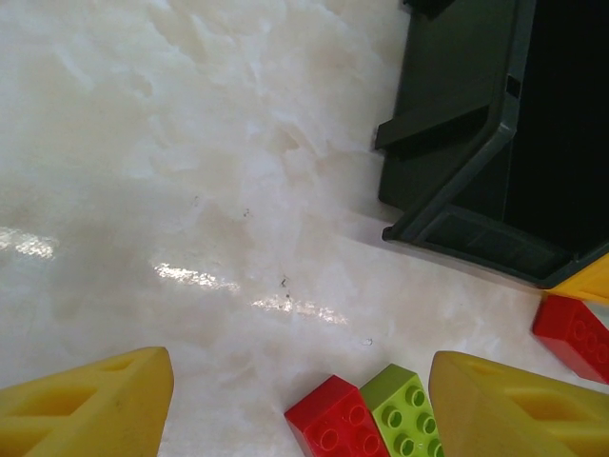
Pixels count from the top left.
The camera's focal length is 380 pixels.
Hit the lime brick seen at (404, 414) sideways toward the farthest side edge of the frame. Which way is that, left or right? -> left
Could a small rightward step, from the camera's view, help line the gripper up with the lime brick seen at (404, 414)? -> yes
